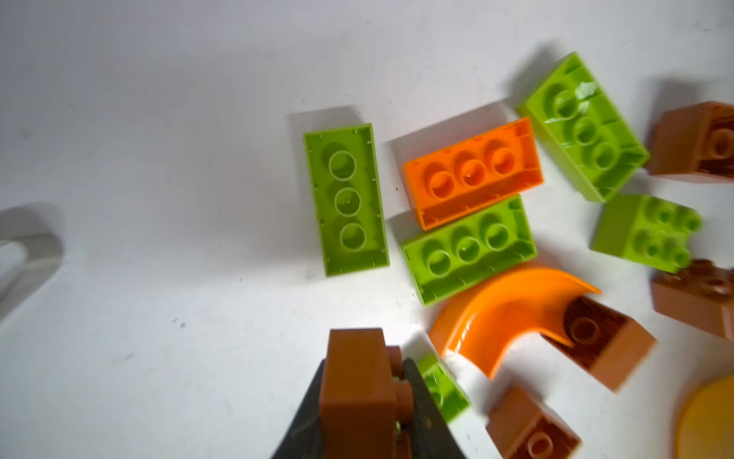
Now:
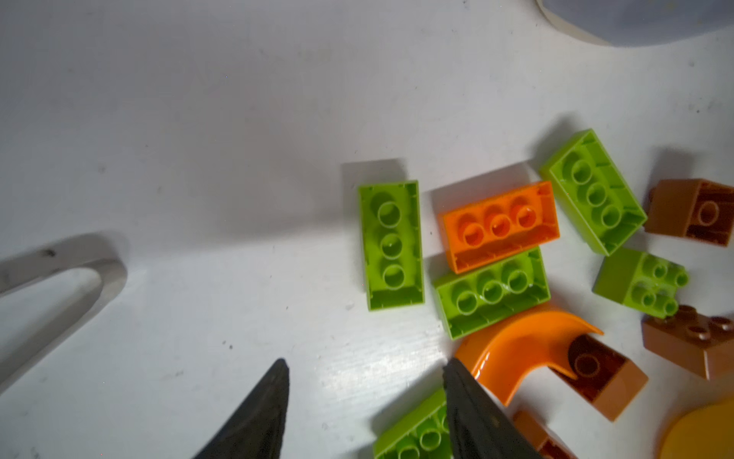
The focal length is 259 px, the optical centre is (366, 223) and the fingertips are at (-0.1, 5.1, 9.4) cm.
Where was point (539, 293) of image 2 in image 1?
[524, 249]
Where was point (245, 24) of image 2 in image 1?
out of view
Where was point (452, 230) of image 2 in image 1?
[417, 182]
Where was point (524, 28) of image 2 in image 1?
out of view
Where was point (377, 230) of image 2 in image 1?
[330, 186]
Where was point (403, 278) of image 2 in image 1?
[363, 238]
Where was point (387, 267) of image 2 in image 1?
[344, 226]
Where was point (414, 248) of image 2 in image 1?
[374, 202]
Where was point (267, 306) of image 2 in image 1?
[217, 279]
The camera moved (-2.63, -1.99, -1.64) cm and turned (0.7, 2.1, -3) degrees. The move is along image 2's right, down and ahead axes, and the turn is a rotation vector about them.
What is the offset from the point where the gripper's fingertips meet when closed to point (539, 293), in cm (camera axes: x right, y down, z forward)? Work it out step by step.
Same point in image 1: (524, 249)
Lens distortion: small, but non-square pixels can throw off triangulation
Depth by eye ≈ 15.2 cm
Right of the camera ≈ 10.2 cm
Down from the camera ≈ 3.8 cm
Offset = (right, down, depth) − fingertips = (10.2, 3.8, 15.2) − (-0.1, 5.1, 9.4) = (10.3, -1.3, 5.8) cm
Between the fingers? no
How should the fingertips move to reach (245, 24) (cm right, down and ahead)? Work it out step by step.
Same point in image 1: out of view, so can't triangulate
Depth by eye ≈ 13.0 cm
Right of the camera ≈ -6.1 cm
Down from the camera ≈ -9.4 cm
Offset = (right, down, depth) − fingertips = (-6.1, -9.4, 13.0) − (-0.1, 5.1, 9.4) = (-6.0, -14.5, 3.6) cm
Between the fingers? no
